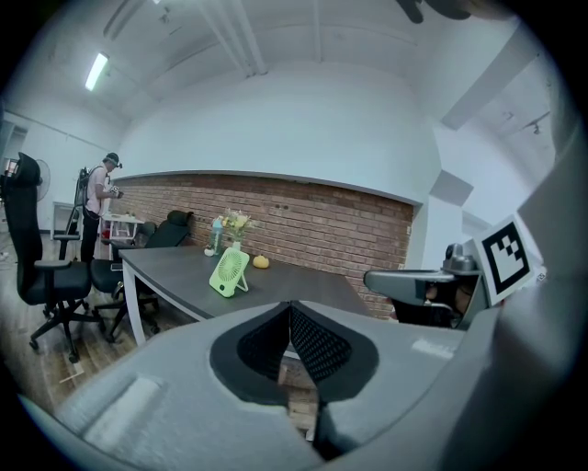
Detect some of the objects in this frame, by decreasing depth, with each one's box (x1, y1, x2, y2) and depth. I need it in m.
- blue bottle: [209, 218, 223, 255], 0.903 m
- flower bouquet in vase: [222, 209, 254, 250], 0.887 m
- yellow pumpkin: [253, 255, 269, 269], 0.847 m
- green portable fan: [209, 247, 250, 297], 0.458 m

